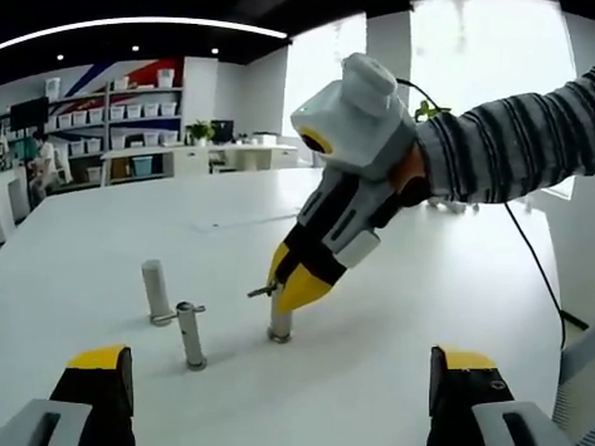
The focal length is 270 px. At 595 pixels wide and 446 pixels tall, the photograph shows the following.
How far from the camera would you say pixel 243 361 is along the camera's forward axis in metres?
0.202

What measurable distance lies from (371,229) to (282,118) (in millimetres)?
4761

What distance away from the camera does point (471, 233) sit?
24.50 inches

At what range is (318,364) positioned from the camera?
8.15 inches

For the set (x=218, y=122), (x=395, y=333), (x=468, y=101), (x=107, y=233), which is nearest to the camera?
(x=395, y=333)

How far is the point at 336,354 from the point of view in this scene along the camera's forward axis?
220 mm

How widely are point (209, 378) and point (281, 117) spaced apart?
4.840 metres

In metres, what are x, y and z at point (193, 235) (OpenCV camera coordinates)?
(-0.186, 0.022, 0.450)

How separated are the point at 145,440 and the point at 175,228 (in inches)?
16.31

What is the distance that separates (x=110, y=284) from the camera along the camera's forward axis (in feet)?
0.892

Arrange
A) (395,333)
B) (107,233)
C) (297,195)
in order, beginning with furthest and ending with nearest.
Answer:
(297,195) → (107,233) → (395,333)

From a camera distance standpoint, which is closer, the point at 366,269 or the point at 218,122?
the point at 366,269

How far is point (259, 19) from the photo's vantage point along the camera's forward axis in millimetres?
3725

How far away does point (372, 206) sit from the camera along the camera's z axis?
0.181m

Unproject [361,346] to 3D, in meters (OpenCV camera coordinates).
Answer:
(0.064, 0.117, 0.232)

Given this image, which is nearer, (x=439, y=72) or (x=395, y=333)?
(x=395, y=333)

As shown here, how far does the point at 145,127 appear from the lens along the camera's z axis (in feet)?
13.738

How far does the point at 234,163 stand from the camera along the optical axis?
4.086 m

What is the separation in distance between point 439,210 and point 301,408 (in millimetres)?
859

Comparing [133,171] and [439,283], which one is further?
[133,171]

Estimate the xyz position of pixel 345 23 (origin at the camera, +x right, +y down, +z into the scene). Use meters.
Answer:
(0.767, -2.930, 3.054)

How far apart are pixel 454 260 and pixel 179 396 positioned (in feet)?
1.598
